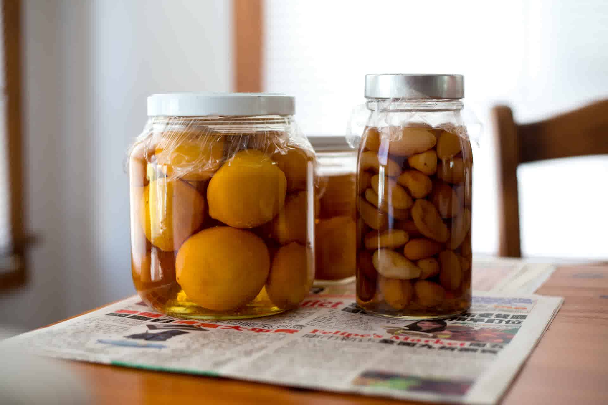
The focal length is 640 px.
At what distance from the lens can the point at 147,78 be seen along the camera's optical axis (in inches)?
82.5

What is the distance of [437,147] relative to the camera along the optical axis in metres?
0.58

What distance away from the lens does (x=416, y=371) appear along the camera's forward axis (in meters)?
0.46

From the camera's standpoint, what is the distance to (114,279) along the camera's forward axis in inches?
84.5

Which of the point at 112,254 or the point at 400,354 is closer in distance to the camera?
the point at 400,354

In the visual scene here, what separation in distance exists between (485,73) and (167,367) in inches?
65.5

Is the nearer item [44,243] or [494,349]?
[494,349]

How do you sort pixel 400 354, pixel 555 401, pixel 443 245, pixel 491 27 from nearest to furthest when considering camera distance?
pixel 555 401 < pixel 400 354 < pixel 443 245 < pixel 491 27

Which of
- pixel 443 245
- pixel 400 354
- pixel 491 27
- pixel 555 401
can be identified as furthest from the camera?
pixel 491 27

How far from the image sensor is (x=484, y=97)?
75.9 inches

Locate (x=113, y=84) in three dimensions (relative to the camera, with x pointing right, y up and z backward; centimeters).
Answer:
(-63, 39, -210)

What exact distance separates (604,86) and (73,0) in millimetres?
1653

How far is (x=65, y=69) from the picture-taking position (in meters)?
2.08

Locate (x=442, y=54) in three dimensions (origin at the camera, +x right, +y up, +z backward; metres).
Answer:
(0.42, 0.45, -1.95)

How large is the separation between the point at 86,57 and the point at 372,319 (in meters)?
1.77

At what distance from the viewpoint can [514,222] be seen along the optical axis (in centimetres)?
116

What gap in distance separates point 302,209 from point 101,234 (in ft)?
5.44

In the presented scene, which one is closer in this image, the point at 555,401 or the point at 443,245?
the point at 555,401

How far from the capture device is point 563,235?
1.87 metres

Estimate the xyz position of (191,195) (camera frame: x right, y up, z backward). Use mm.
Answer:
(-104, 6, -587)

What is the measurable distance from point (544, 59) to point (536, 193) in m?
0.40

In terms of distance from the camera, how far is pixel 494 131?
3.80 ft

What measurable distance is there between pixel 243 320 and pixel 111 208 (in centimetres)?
163
